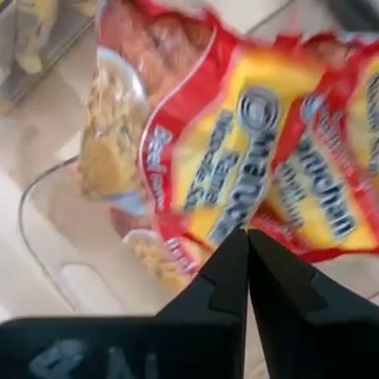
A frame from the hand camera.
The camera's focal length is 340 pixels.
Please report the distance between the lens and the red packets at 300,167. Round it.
0.20 m

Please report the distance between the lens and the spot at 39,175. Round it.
0.31 m

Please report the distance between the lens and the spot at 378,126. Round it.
0.20 m

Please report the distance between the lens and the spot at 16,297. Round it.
0.33 m

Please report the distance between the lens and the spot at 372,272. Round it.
0.27 m

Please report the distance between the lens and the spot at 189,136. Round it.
0.16 m

